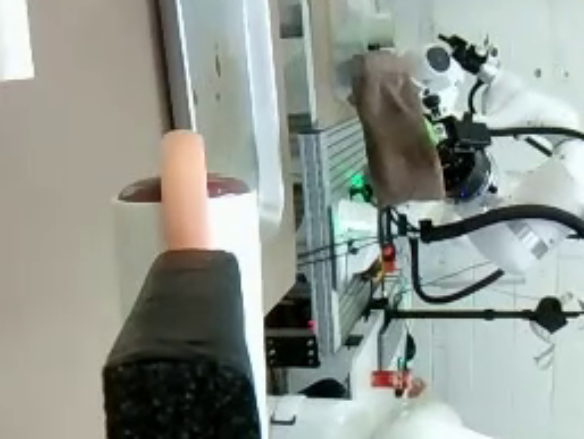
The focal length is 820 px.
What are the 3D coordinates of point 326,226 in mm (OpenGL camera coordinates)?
(92, -17, -2202)

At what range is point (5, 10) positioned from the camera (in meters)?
0.379

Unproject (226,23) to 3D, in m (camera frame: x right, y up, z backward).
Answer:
(-0.072, 0.229, -0.947)

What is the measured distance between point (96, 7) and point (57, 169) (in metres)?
0.152

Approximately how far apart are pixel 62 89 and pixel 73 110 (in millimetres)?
23

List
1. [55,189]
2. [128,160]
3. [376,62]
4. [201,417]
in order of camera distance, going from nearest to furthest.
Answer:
[201,417], [55,189], [128,160], [376,62]

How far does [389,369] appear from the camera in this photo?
268.3 cm

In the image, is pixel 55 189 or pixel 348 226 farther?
pixel 348 226

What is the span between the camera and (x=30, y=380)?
54.0 centimetres

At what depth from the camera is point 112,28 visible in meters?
0.674

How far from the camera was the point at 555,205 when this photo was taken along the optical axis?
1035 mm

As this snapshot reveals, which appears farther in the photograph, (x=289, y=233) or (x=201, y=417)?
(x=289, y=233)

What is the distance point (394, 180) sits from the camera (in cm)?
88.1

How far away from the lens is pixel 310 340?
232.6cm

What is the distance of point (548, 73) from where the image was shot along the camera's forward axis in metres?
3.571

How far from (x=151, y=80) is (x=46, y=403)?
322mm

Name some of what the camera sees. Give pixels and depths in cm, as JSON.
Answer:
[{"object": "roller handle", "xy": [185, 194], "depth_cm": 17.2}]

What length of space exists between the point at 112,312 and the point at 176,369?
1.916 feet
